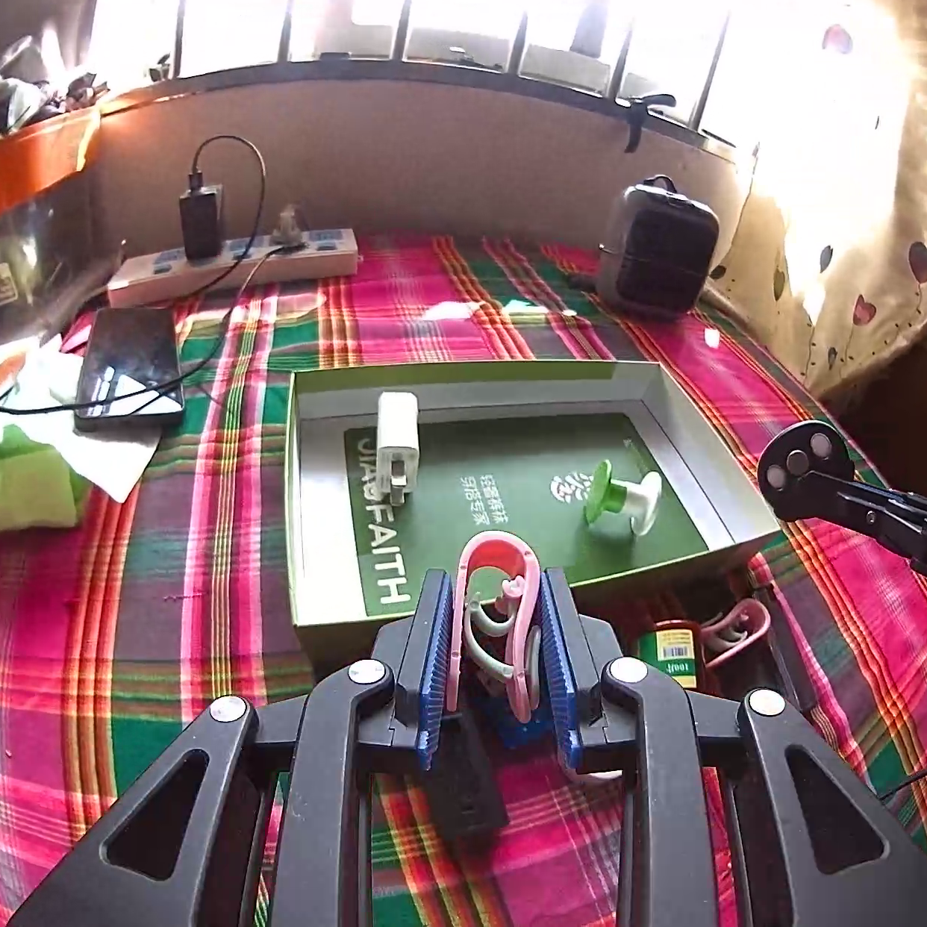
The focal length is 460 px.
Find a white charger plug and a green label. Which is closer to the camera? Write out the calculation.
White charger plug: at (397, 455), depth ≈ 21.1 cm
Green label: at (672, 655), depth ≈ 16.1 cm
Comparison: 16.1 < 21.1
Answer: green label
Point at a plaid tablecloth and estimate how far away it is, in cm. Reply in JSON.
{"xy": [142, 592], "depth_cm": 16.3}
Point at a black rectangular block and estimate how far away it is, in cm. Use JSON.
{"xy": [466, 786], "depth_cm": 12.7}
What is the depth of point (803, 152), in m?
0.448
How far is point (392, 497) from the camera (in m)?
0.214
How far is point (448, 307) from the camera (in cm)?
37.9
